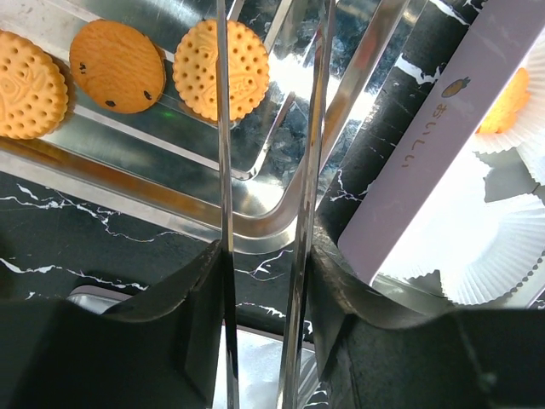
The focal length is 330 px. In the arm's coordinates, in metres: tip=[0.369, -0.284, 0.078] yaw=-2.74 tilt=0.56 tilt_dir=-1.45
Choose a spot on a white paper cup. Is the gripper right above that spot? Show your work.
White paper cup: at (506, 260)
Spot straight below the gripper: (253, 207)
Gap right in the picture: about 0.173 m
Gap up in the picture: about -0.040 m
Picture right, in the arm's axes = (cos(yaw), sin(yaw)) = (cos(-2.74), sin(-2.74)) = (-0.920, -0.391)
Picture up, in the arm's axes = (-sin(yaw), cos(yaw)) = (0.391, -0.920)
Move = gap right * picture right + gap up * picture up = 0.173 * (-0.920, -0.391) + (-0.040) * (0.391, -0.920) = (-0.175, -0.031) m
Target = tip + move = (0.369, -0.284) + (-0.175, -0.031) = (0.194, -0.315) m
Length of the move = sqrt((-0.175)^2 + (-0.031)^2) = 0.178 m
Lined up (within 0.02 m)? 0.178 >= 0.02, so no
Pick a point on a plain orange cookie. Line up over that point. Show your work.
Plain orange cookie: at (116, 63)
Spot straight below the gripper: (253, 207)
Gap right in the picture: about -0.068 m
Gap up in the picture: about 0.080 m
Picture right, in the arm's axes = (cos(yaw), sin(yaw)) = (cos(-2.74), sin(-2.74)) = (-0.920, -0.391)
Picture up, in the arm's axes = (-sin(yaw), cos(yaw)) = (0.391, -0.920)
Move = gap right * picture right + gap up * picture up = -0.068 * (-0.920, -0.391) + 0.080 * (0.391, -0.920) = (0.094, -0.047) m
Target = tip + move = (0.369, -0.284) + (0.094, -0.047) = (0.463, -0.331) m
Length of the move = sqrt(0.094^2 + (-0.047)^2) = 0.105 m
Lined up before the move (within 0.02 m)? 0.105 >= 0.02, so no
